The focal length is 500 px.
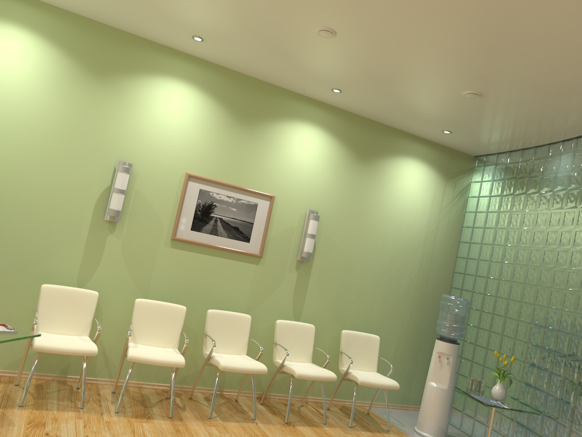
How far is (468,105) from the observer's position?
193 inches

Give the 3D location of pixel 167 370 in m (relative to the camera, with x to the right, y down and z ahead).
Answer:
(-1.24, 1.53, 5.08)

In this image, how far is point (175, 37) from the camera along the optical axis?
4.74 metres

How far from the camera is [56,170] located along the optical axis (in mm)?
4633

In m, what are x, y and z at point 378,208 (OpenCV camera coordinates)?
(1.05, -0.12, 6.06)

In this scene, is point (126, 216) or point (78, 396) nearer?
point (78, 396)

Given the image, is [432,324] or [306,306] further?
[432,324]

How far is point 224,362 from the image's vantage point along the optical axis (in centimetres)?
457

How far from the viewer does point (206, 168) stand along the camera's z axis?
5.20 m

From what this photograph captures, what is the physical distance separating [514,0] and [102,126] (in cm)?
361

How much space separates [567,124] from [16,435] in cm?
530

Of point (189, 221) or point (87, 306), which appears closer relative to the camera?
point (87, 306)

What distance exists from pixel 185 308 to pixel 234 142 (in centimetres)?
178

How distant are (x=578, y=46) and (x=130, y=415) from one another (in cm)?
438

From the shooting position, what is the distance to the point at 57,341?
4101 millimetres

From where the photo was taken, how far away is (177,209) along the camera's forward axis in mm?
5087

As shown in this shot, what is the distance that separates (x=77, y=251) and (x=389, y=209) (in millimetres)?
3525

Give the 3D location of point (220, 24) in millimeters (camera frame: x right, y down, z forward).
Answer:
(-598, -1636, 4260)

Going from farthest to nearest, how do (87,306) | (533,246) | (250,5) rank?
(533,246) > (87,306) > (250,5)

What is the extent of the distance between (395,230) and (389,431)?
2.28 meters

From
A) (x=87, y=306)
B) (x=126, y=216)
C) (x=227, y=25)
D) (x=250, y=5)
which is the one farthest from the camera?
(x=126, y=216)

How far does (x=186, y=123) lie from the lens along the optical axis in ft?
16.8

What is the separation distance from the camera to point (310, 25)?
12.9 ft
